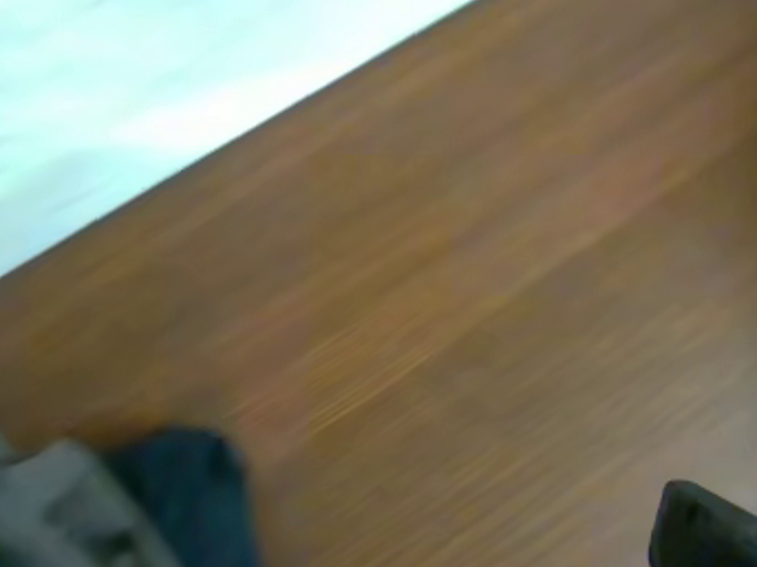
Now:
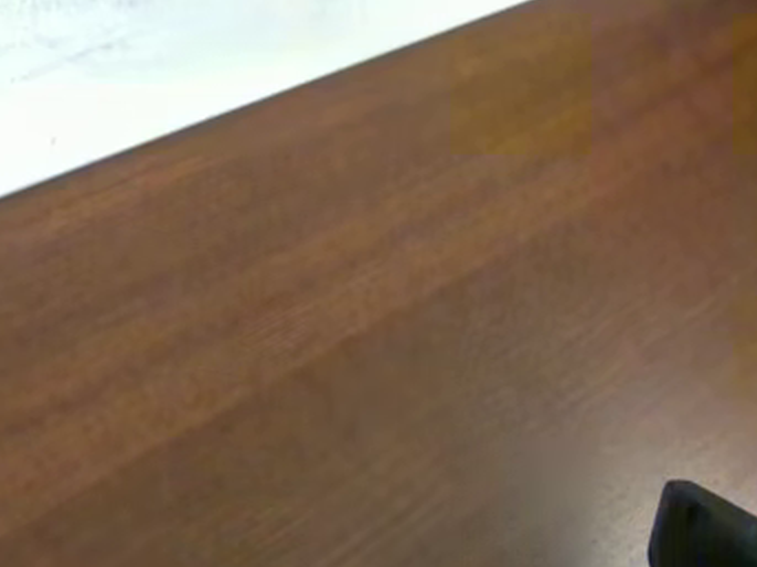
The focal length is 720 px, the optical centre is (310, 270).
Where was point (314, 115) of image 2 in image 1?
out of view
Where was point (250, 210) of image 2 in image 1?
[588, 46]
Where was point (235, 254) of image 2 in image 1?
[583, 88]
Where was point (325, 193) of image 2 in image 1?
[659, 18]
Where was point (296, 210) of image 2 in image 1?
[634, 39]
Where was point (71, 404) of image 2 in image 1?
[464, 239]
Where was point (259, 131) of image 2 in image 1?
out of view
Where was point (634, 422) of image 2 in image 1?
out of view
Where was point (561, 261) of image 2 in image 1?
out of view
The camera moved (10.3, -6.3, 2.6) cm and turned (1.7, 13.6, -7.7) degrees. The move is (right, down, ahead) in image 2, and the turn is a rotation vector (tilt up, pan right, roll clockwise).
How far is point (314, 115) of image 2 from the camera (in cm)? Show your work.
Same point in image 1: out of view, so can't triangulate
Estimated depth ≈ 43.0 cm
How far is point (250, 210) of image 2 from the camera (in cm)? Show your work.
Same point in image 1: (588, 46)
Lens distortion: small
Corrected for the turn = (588, 46) rotated by (-1.7, -13.6, 7.7) degrees = (428, 108)
Parallax in x = 428 - 250 = 178 px
Pixels from centre = 428 - 310 = 118 px
Depth = (focal length · move right - pixels from centre · move ahead) / parallax = (720 · 10.3 - 118 · 2.6) / 178 = (7416 - 306.8) / 178 = 7109.2 / 178 = 39.9 cm
